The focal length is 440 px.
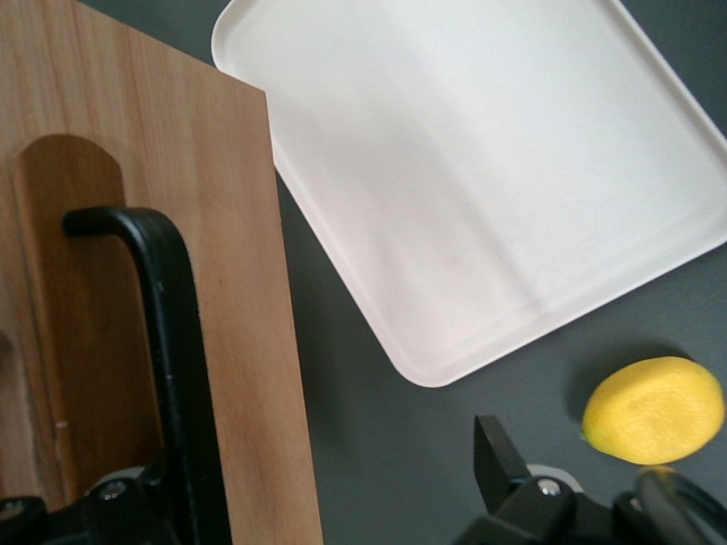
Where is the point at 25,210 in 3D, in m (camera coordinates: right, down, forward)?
(-0.095, -0.017, 0.120)

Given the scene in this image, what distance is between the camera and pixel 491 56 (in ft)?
1.05

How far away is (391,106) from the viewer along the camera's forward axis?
353 mm

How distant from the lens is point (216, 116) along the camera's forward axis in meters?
0.20

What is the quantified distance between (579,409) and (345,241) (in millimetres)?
227

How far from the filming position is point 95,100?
0.15 m

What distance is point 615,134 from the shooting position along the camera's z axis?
0.29 meters

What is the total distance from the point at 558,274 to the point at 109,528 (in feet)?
1.00

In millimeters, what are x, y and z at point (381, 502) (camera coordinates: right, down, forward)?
(11, 210, 398)

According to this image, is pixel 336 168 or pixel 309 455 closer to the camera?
pixel 309 455

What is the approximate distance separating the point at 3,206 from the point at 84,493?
82 mm

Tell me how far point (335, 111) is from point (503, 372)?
0.26 m

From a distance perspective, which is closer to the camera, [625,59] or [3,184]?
[3,184]

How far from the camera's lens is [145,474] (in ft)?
0.36

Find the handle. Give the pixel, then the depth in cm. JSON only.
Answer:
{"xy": [170, 318], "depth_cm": 11.5}

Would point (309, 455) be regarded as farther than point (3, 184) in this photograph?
Yes

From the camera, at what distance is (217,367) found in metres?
0.17

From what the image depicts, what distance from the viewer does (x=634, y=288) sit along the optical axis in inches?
11.87
